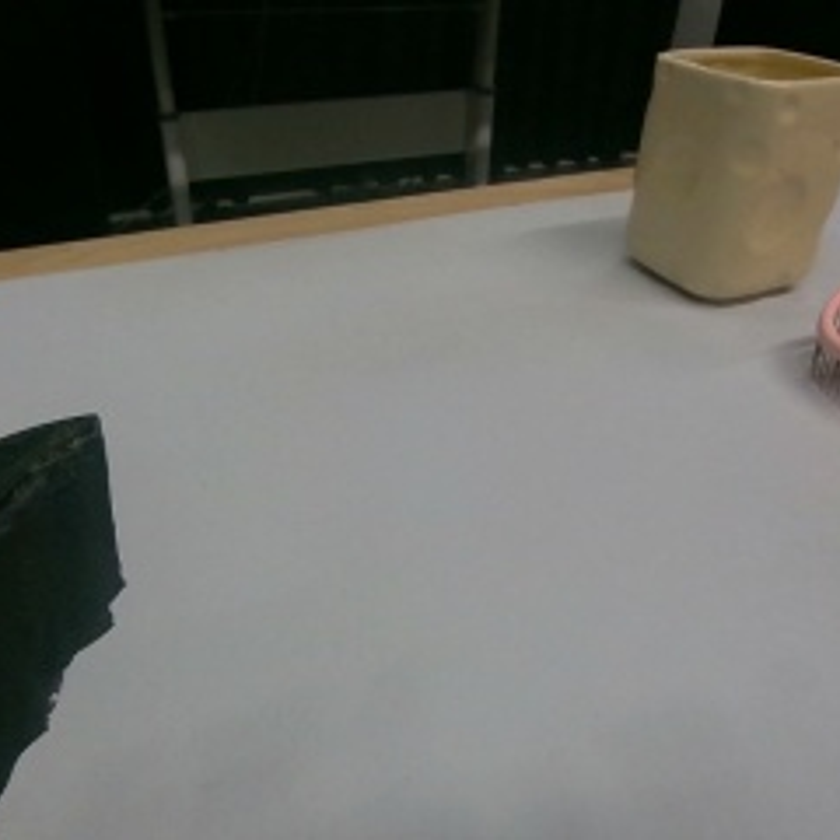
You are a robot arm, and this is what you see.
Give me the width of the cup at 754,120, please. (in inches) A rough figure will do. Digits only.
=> 4
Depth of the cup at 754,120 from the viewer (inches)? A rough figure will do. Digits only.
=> 14
